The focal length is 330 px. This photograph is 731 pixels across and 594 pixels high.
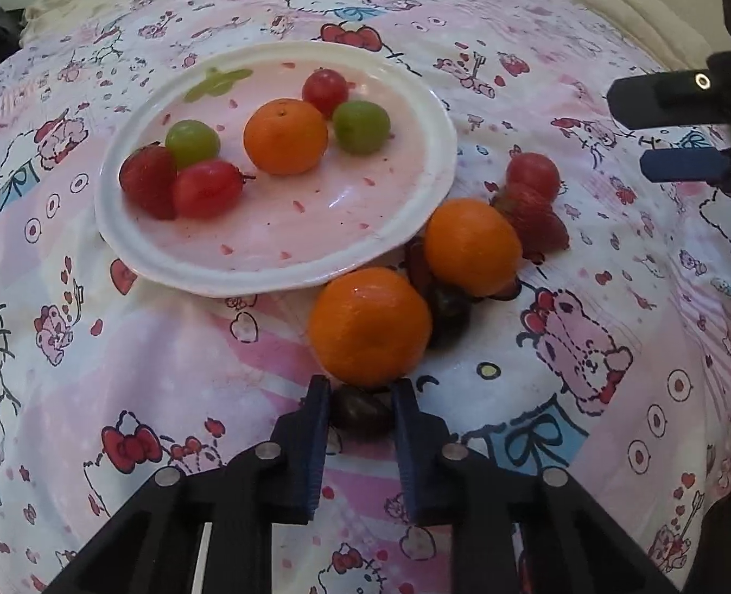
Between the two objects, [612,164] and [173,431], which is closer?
[173,431]

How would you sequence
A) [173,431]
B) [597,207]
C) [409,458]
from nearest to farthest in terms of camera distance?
[409,458]
[173,431]
[597,207]

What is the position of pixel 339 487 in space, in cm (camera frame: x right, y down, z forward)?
(-0.9, 7.0, 10.9)

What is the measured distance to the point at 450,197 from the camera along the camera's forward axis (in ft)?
0.53

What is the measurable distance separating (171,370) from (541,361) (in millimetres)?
149

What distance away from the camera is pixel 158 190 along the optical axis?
0.13 metres

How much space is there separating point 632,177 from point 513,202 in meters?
0.14

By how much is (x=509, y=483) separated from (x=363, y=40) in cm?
27.9

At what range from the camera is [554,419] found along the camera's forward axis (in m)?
0.11

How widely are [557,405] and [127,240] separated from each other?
0.20 metres

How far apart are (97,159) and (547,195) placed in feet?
0.86

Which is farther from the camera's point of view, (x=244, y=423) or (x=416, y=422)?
(x=244, y=423)

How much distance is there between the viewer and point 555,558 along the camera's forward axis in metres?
0.04

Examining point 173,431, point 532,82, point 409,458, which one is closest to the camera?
point 409,458

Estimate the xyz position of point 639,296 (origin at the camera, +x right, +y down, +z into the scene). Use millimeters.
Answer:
(143, -1, 132)

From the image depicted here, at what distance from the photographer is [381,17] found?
223 millimetres

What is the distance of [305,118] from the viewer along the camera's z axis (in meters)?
0.14

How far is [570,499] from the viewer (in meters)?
0.05

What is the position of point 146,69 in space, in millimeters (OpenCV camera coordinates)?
(-183, -193, 186)

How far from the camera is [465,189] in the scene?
16.6 centimetres

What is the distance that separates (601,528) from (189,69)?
11.58 inches

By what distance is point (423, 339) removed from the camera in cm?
11.3

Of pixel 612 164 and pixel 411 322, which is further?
pixel 612 164
